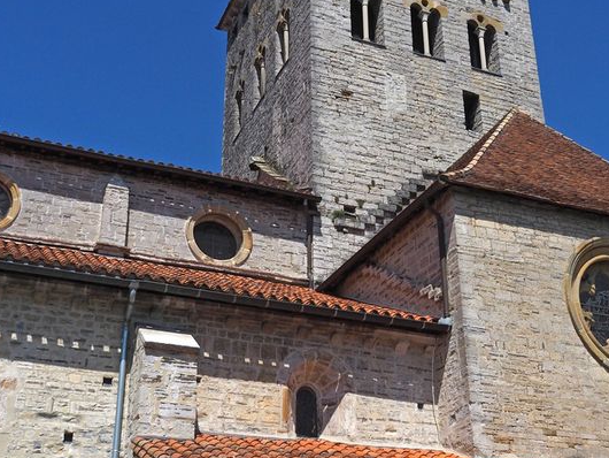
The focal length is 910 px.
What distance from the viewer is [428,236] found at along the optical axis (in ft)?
46.2

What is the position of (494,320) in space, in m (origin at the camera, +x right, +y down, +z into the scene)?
(2.70, 1.30, 12.77)

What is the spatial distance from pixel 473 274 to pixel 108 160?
706 cm

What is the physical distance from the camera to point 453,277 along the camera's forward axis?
1306cm

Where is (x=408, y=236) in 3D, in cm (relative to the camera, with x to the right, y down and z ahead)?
(170, 12, 1476)

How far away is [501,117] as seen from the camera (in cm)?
2082

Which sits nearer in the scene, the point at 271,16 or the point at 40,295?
the point at 40,295

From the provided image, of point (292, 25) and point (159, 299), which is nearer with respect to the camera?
point (159, 299)

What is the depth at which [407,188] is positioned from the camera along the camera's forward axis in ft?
62.1

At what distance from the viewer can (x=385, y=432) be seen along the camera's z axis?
1261 cm

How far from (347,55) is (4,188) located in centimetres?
814

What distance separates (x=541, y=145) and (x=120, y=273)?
28.7 feet

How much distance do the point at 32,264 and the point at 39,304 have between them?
0.57 meters

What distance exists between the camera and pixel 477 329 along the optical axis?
12.6 m

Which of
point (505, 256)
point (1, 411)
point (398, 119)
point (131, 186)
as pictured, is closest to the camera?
point (1, 411)

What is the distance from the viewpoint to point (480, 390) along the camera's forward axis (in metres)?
12.2

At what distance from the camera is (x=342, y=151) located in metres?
18.8

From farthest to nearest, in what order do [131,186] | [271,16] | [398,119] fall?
[271,16] > [398,119] > [131,186]

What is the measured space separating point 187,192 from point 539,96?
9.64m

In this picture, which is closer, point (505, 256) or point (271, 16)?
point (505, 256)

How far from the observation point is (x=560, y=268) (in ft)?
44.5

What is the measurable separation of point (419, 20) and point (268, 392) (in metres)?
12.3

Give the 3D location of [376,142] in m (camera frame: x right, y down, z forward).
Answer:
(1.54, -1.85, 19.28)
